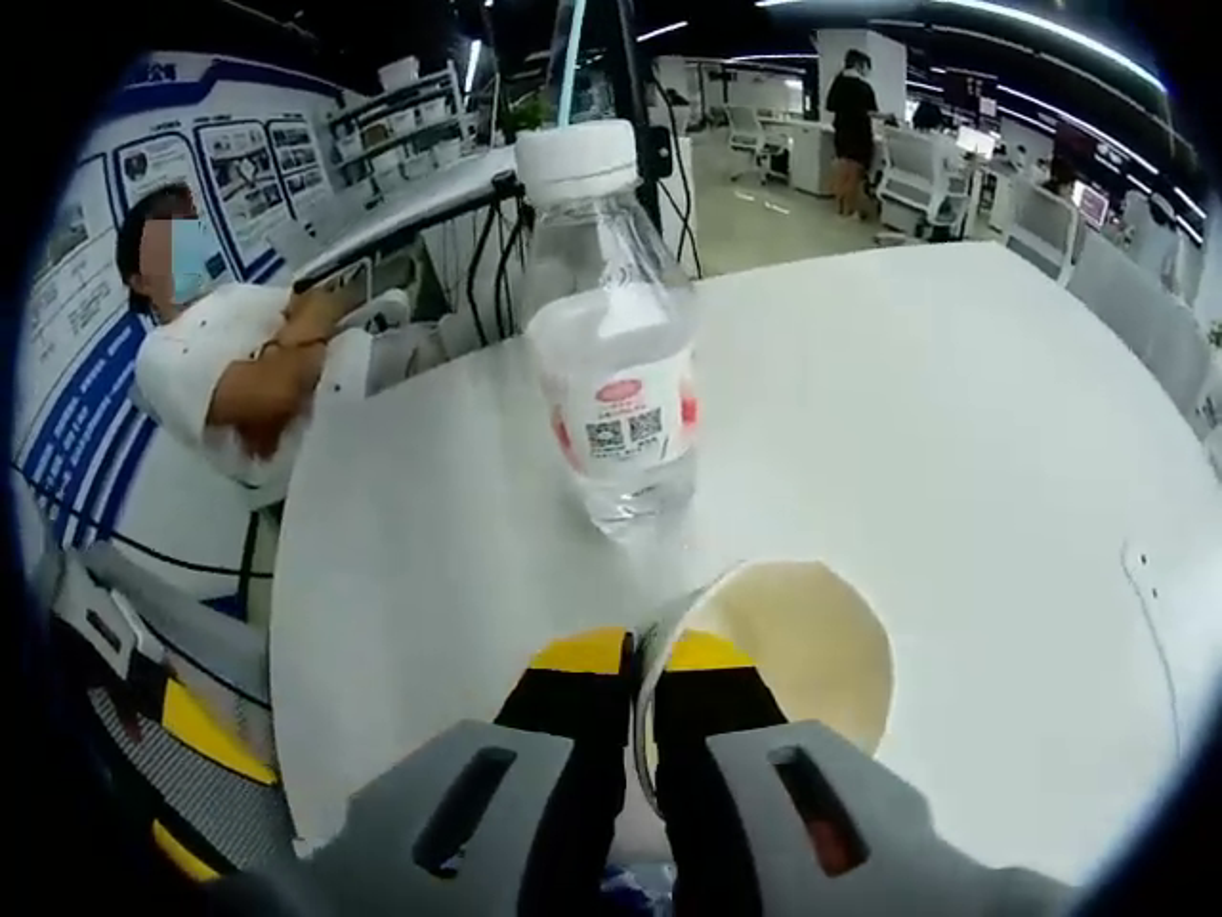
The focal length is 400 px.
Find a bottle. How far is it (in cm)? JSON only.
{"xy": [608, 310], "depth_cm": 10.3}
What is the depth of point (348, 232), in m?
0.256
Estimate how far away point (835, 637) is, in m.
0.106
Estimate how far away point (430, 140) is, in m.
2.830
